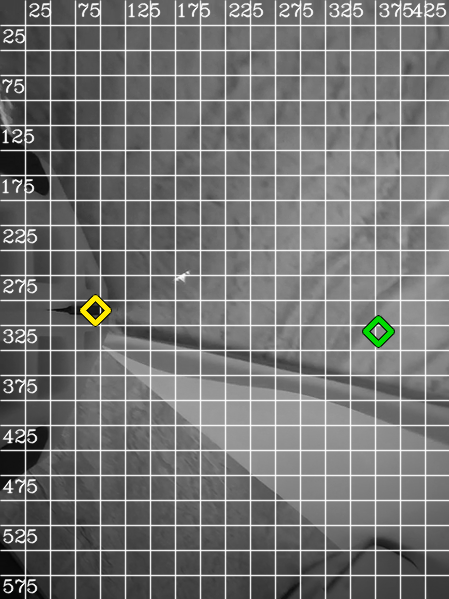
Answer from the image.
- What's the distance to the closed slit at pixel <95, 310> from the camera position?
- It's roughly 3.2 in from the lens.
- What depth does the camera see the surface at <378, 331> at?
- The camera is 2.9 in from the surface at <378, 331>.
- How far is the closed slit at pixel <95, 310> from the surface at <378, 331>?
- It comes to 2.4 in.
